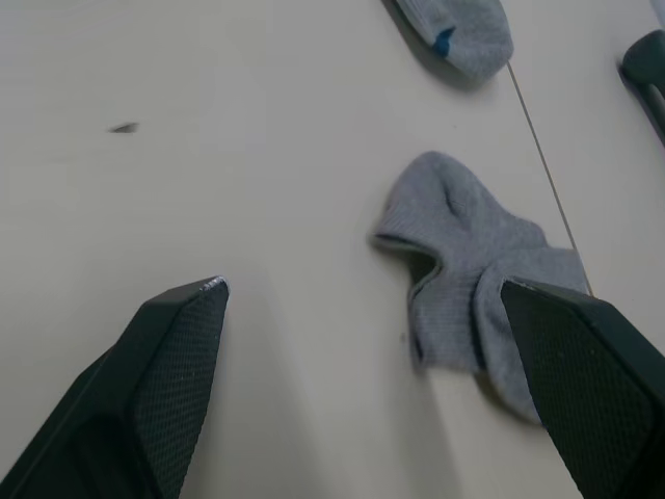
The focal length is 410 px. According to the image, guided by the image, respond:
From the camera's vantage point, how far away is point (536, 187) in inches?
9.02

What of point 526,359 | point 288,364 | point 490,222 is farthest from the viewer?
point 490,222

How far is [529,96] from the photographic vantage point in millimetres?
256

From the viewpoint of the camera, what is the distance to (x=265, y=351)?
119mm

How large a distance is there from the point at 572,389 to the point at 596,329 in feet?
0.042

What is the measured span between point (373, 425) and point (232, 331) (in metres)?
0.055

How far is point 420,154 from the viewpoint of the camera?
18.2 centimetres

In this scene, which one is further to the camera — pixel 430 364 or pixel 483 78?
pixel 483 78

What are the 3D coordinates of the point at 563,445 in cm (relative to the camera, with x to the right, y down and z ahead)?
(4.4, 3.6, 7.5)

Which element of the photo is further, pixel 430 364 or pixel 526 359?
pixel 430 364

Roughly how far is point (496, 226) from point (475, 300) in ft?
0.135

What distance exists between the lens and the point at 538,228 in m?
0.187

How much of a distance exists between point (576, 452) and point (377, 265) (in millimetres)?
88

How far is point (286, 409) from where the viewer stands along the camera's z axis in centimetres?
11.7

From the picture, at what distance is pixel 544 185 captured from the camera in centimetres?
23.4

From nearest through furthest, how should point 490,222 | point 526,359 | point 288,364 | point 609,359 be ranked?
point 609,359 < point 526,359 < point 288,364 < point 490,222

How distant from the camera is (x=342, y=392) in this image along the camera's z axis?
0.418 ft

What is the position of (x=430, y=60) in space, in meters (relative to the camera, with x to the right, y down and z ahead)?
(0.053, -0.101, 0.213)

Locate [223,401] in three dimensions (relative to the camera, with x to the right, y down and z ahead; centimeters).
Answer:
(-2.8, 4.0, 10.8)

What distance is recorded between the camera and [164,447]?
0.065 metres

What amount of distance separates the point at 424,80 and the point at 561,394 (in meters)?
0.172

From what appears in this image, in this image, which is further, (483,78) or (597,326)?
(483,78)

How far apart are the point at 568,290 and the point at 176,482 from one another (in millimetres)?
83
